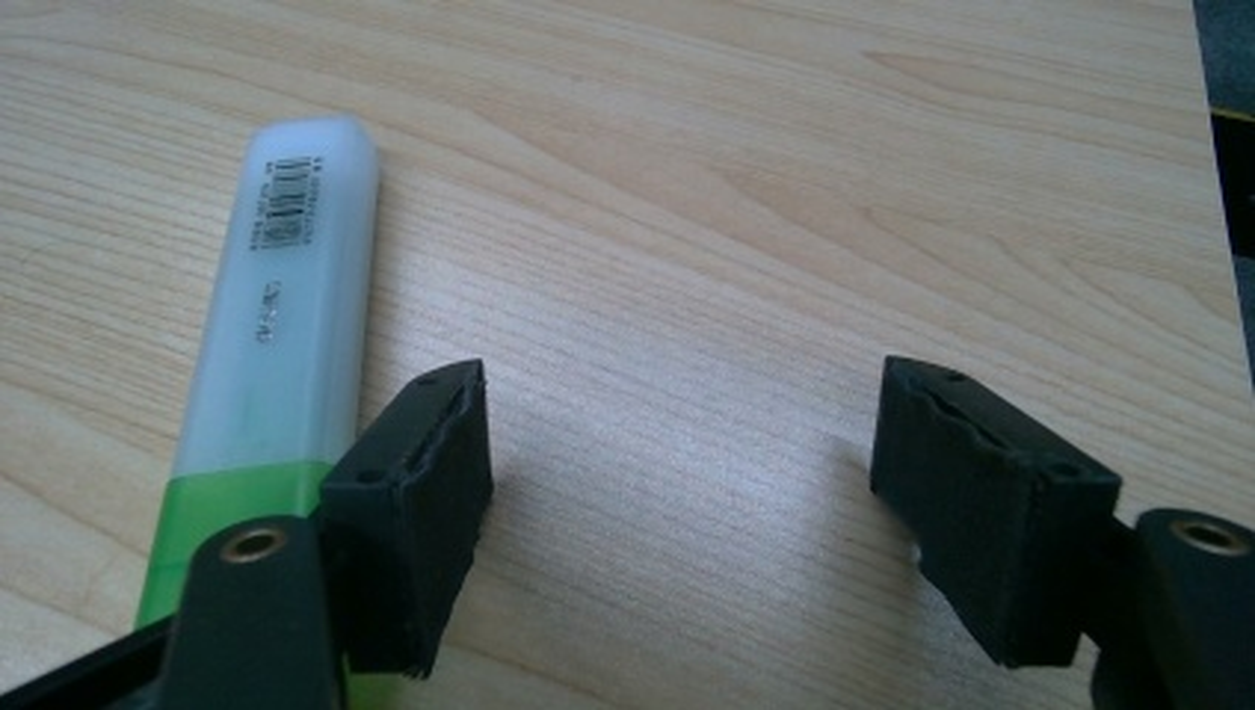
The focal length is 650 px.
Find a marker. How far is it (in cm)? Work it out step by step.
Location: (273, 400)
Opposite edges: (200, 359), (355, 396)
Size in the image = √((355 - 200)² + (396 - 359)²) = 159 px
Actual size ≈ 2.4 cm
Depth = focal length · actual size / size in the image = 650 · 2.4 / 159 = 9.8 cm
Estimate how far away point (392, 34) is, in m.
0.17
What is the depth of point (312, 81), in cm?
16.0
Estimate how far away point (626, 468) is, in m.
0.11
